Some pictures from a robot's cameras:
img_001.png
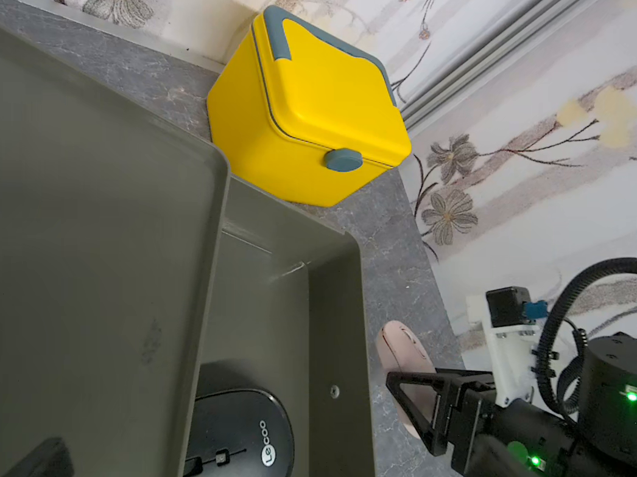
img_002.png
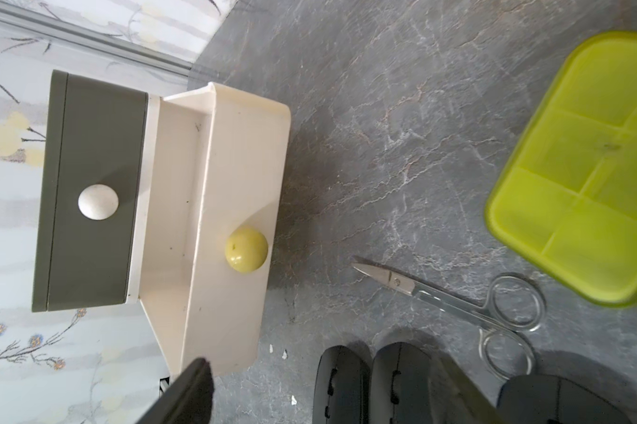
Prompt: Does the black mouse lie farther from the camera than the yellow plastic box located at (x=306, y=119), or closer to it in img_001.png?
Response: closer

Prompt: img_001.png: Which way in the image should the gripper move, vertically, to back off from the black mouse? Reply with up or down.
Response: up

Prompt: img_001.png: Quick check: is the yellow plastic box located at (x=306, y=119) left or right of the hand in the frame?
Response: right

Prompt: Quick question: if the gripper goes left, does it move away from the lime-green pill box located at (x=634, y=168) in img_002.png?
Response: Yep

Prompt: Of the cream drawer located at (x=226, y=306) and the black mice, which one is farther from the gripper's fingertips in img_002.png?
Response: black mice

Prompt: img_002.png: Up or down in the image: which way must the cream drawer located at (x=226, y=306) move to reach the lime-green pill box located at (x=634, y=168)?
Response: up

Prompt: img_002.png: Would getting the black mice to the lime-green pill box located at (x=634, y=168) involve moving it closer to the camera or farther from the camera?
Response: closer

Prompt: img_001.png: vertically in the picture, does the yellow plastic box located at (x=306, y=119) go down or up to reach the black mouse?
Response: down

